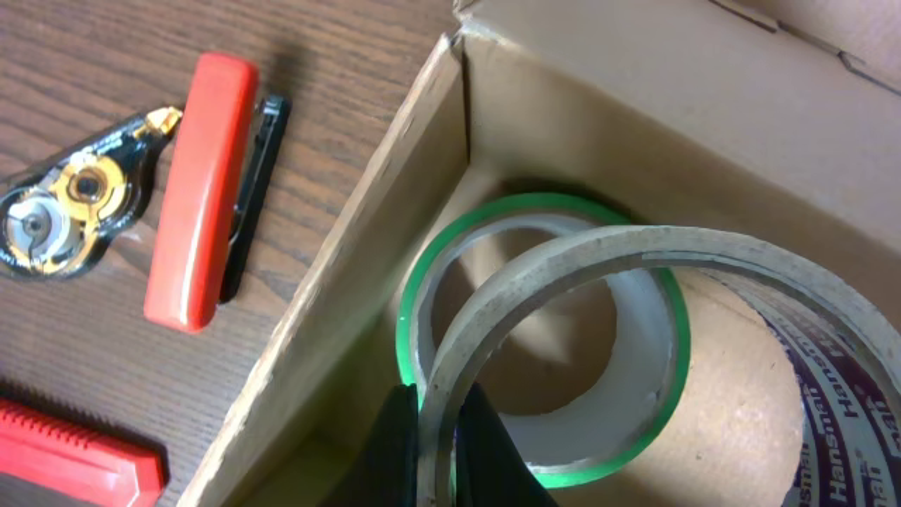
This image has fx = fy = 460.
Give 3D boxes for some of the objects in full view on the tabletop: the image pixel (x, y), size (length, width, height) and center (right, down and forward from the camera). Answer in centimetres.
1. red utility knife: [190, 255]; [9.8, 2.4, 4.1]; [-8.9, -2.0, 17.6] cm

